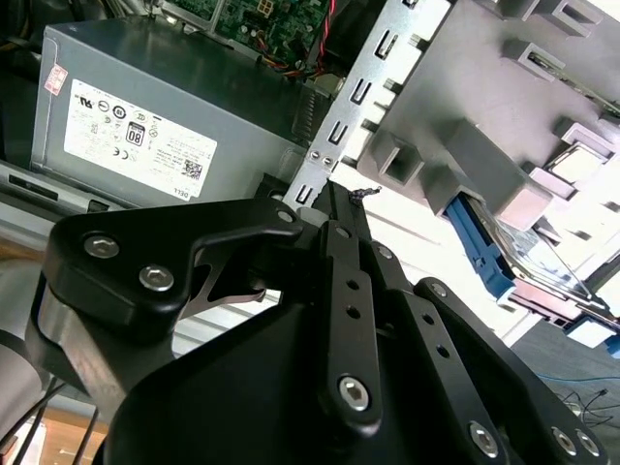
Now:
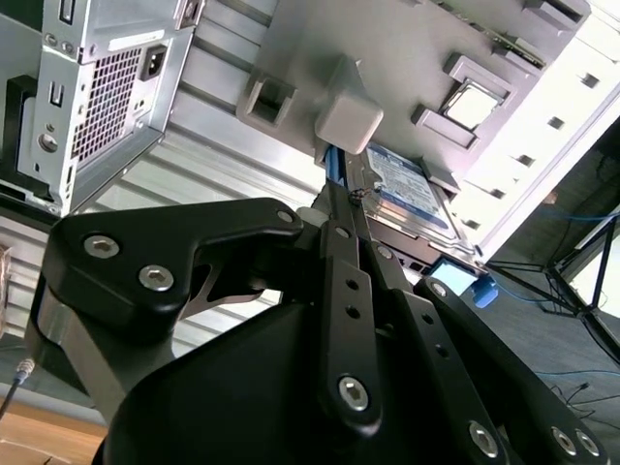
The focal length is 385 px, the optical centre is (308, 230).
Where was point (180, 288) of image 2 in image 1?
on the gripper
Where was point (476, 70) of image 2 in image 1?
[586, 134]
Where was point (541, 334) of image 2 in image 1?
[561, 342]
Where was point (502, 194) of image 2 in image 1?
[588, 236]
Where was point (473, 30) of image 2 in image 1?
[585, 99]
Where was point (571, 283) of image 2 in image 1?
[595, 294]
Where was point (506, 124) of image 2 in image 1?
[601, 177]
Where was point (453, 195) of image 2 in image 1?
[557, 243]
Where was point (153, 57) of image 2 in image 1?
hidden
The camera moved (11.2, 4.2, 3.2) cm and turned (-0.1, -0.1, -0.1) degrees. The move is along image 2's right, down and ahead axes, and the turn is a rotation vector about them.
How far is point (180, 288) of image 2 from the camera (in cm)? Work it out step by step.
Match in image 1: it moves with the camera, so can't triangulate
Estimated depth ≈ 7.4 cm
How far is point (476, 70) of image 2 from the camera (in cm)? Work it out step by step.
Match in image 1: (586, 134)
Lens distortion: small
Without the rotation = (586, 134) rotated by (0.1, 0.1, 0.1) degrees = (587, 134)
Disparity in x = 587 - 476 = 111 px
Pixels from centre = 587 - 308 = 279 px
Depth = (focal length * move right - pixels from centre * move ahead) / disparity = (385 * 11.2 - 279 * 3.2) / 111 = (4312 - 892.8) / 111 = 3419.2 / 111 = 30.8 cm
